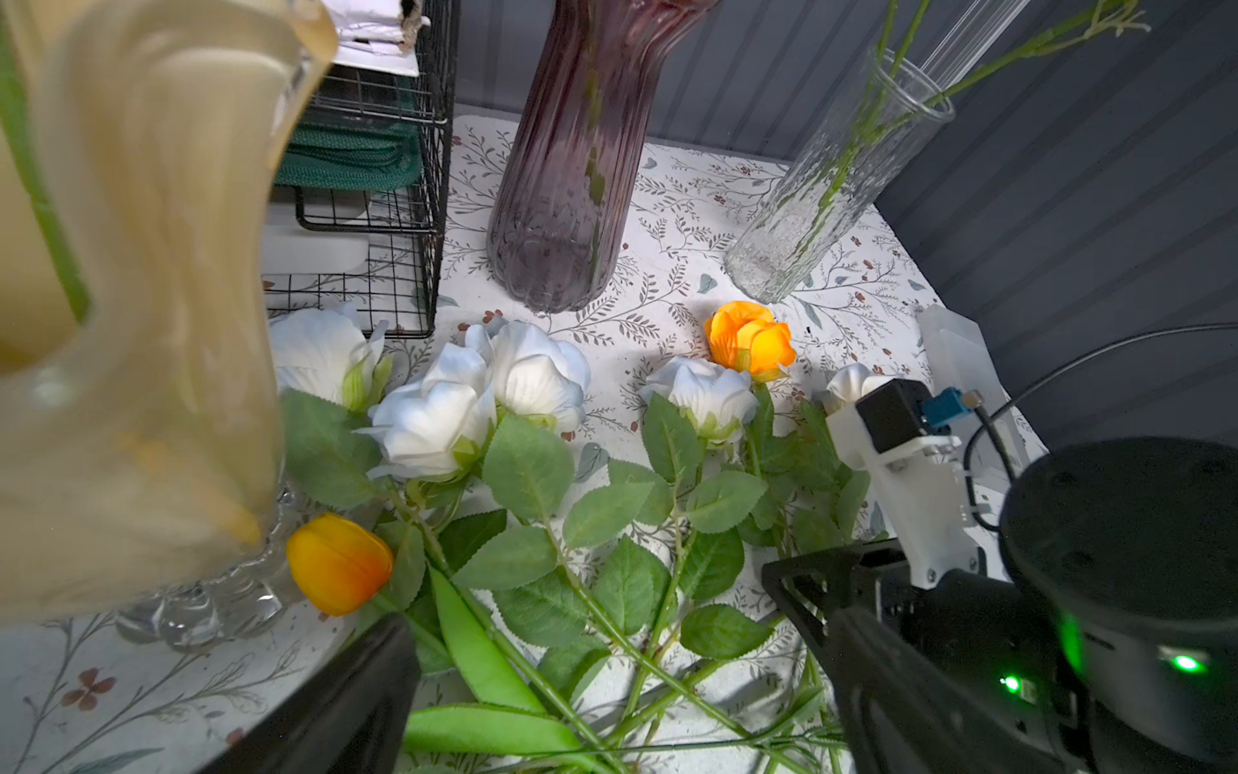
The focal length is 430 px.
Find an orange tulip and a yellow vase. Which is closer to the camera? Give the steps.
Orange tulip: at (342, 562), depth ≈ 19.3 cm
Yellow vase: at (174, 87), depth ≈ 6.3 cm
Depths: 6.3 < 19.3
Closer to the camera: yellow vase
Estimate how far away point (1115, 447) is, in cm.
13.4
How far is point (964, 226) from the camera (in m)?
0.602
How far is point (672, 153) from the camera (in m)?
0.536
